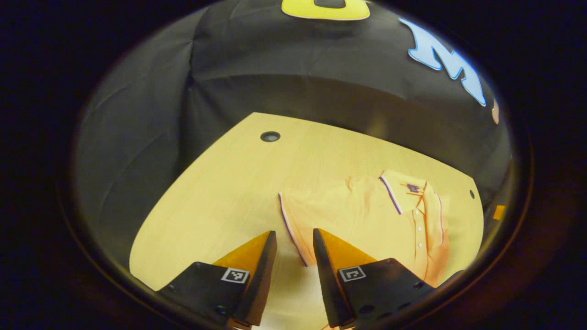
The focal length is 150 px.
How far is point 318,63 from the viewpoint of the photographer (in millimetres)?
355

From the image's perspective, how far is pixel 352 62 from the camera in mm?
314

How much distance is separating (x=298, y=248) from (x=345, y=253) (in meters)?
0.117

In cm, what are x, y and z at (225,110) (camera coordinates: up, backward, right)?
(30.7, -59.2, -31.9)

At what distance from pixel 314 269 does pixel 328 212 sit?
118 mm

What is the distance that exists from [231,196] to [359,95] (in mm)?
474

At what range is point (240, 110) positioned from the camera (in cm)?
57.1

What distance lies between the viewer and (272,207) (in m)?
0.249

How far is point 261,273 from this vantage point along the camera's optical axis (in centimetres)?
6.8

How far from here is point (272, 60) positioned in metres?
0.388

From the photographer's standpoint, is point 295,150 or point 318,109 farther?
point 318,109

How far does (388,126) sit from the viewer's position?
1.349ft

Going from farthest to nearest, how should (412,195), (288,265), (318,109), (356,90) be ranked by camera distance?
(318,109) > (356,90) > (412,195) > (288,265)

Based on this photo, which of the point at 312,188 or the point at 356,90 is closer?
the point at 312,188

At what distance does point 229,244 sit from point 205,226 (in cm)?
5.8

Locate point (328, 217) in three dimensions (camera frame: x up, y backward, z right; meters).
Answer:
(-0.099, -0.237, 0.061)

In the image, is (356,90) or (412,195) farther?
(356,90)

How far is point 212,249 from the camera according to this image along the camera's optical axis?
173mm

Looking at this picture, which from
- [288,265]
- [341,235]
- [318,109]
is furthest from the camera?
[318,109]

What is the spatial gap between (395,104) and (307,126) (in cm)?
31.7

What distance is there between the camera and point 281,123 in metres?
0.488

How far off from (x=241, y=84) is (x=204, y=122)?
14.11 inches

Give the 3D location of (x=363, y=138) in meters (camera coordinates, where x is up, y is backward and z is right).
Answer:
(0.113, -0.449, 0.239)
